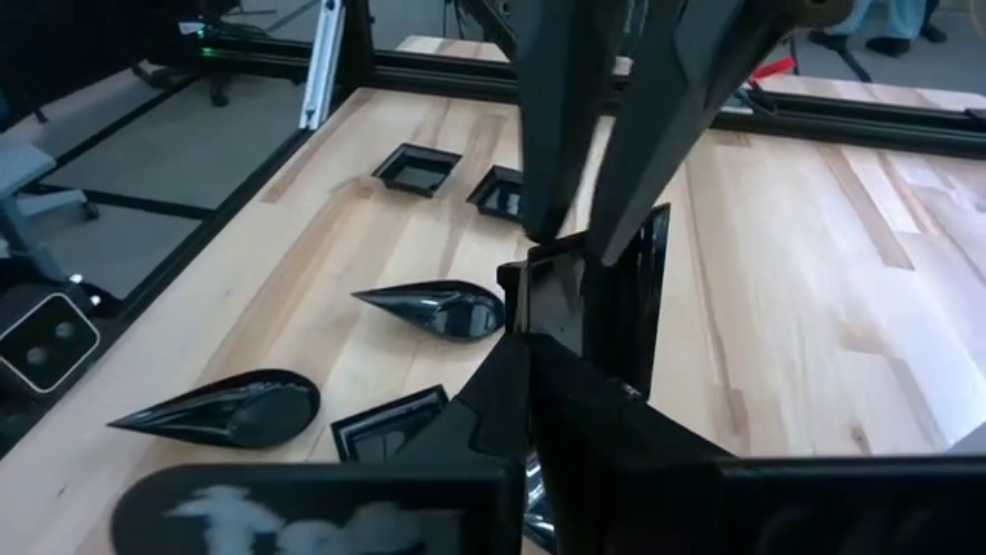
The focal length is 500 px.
width of the small black square plate seen at (416, 168) (centimeters)? Roughly is fine. Leave out the unit.
Answer:
6
